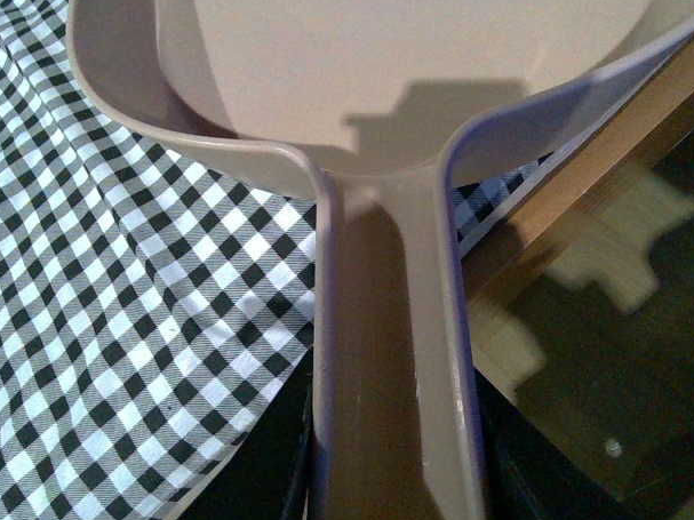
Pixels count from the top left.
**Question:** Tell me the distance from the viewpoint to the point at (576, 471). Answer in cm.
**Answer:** 6.7 centimeters

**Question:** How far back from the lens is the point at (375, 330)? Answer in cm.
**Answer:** 9.3 centimeters

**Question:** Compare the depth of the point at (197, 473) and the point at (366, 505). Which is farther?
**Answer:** the point at (197, 473)

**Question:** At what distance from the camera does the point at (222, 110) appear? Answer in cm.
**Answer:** 18.9 centimeters

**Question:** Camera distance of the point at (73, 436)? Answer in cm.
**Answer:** 21.3 centimeters

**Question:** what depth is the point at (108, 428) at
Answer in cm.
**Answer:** 21.3 centimeters

